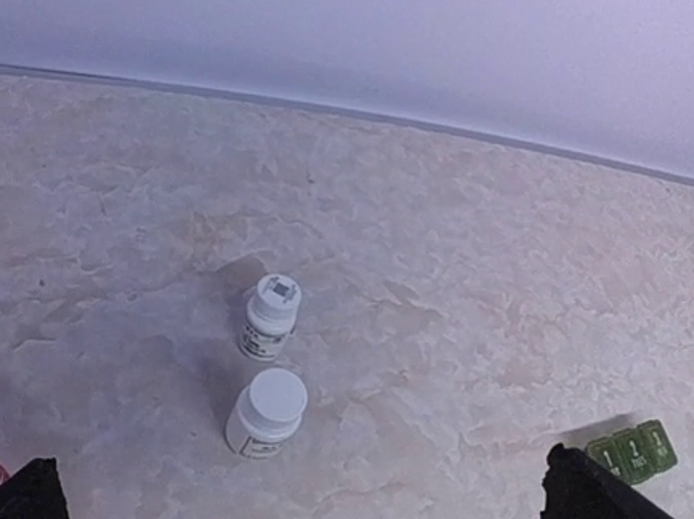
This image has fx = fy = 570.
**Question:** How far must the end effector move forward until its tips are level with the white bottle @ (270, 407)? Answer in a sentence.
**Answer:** To be level with the white bottle @ (270, 407), the gripper must still advance 0.127 m.

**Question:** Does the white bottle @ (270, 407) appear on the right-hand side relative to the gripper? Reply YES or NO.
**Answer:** NO

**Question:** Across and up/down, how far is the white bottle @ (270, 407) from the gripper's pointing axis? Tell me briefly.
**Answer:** You'd move 0.014 m left and 0.107 m down.

